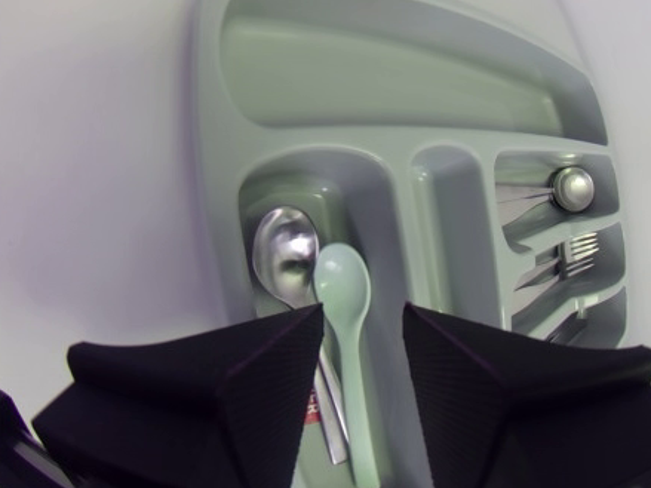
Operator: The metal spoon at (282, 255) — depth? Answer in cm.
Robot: Roughly 12.9 cm.
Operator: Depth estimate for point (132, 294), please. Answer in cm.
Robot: Its depth is about 11.5 cm.
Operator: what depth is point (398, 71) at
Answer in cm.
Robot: Point (398, 71) sits about 17.7 cm away.
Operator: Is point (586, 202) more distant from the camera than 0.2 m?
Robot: Yep.
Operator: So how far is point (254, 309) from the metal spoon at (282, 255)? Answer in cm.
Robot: It's about 3.0 cm.
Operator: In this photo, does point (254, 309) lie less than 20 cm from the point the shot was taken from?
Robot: Yep.
